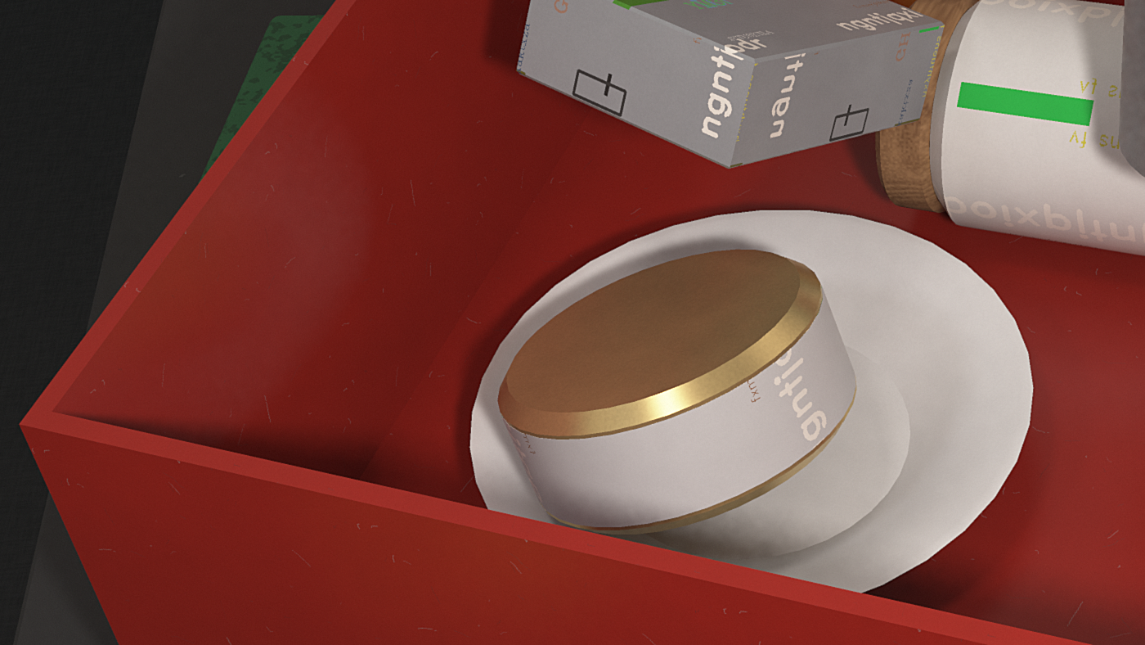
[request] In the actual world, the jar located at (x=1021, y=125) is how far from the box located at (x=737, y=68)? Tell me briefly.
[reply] Straight line: 0.098m.
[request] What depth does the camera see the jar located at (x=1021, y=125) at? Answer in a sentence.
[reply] The depth is 0.697m.
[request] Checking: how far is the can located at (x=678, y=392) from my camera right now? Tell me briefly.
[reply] About 0.630m from the camera.
